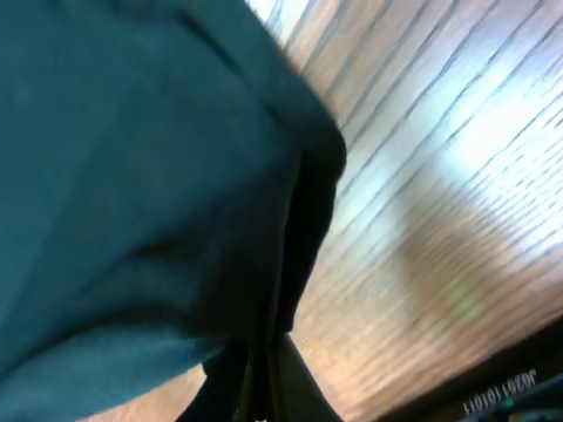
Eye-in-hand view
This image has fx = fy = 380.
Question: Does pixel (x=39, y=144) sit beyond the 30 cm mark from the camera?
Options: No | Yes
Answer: No

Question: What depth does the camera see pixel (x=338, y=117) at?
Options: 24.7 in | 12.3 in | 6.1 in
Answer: 6.1 in

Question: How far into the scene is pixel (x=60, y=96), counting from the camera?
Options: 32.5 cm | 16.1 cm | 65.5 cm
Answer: 16.1 cm

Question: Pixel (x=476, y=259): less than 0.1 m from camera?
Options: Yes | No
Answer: No

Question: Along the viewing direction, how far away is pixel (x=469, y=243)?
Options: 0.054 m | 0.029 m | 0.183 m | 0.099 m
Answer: 0.183 m

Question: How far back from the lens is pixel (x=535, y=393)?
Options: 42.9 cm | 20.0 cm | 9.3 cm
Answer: 20.0 cm

